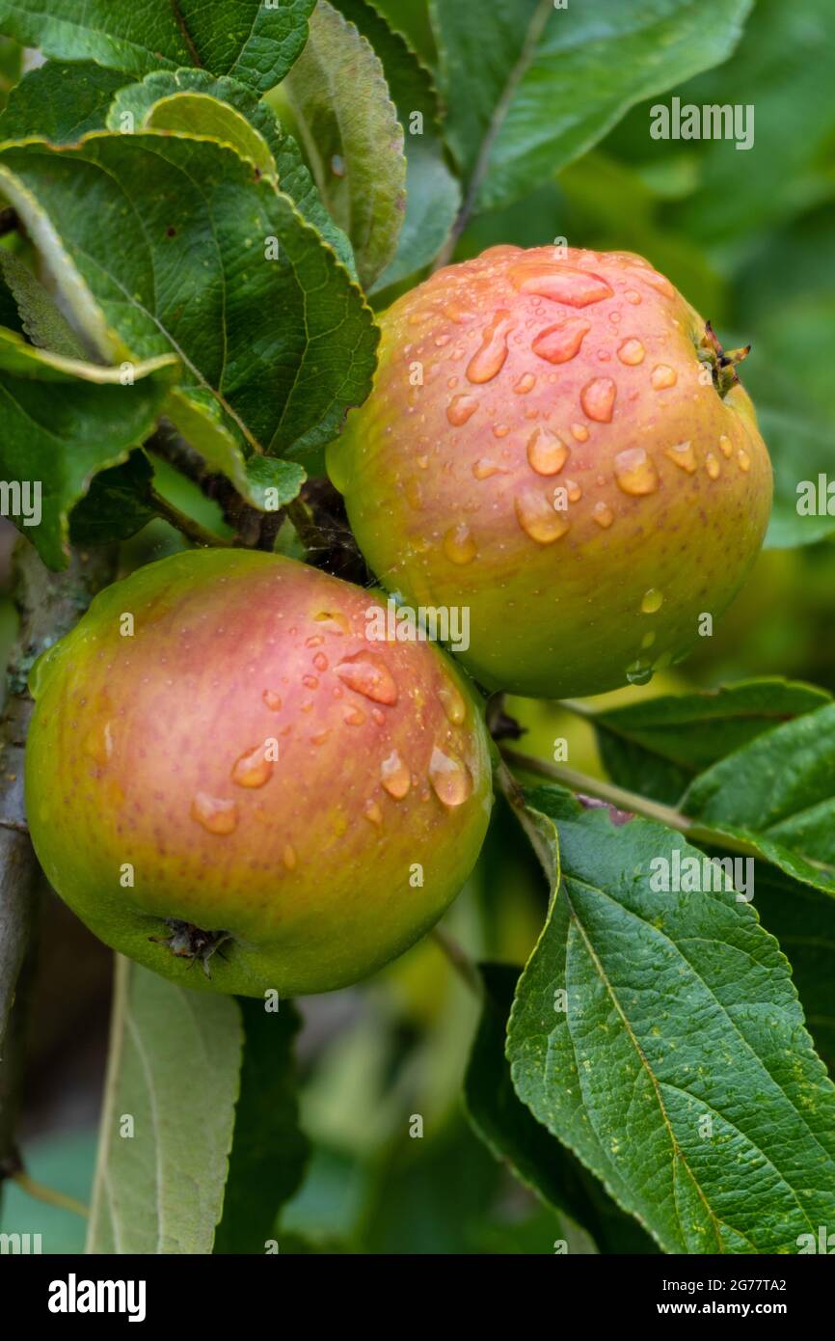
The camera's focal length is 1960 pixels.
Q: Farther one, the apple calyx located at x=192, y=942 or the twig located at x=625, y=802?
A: the twig
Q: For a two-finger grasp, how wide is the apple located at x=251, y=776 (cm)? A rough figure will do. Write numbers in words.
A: seven centimetres
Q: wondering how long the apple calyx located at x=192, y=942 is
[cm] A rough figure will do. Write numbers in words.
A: one centimetre
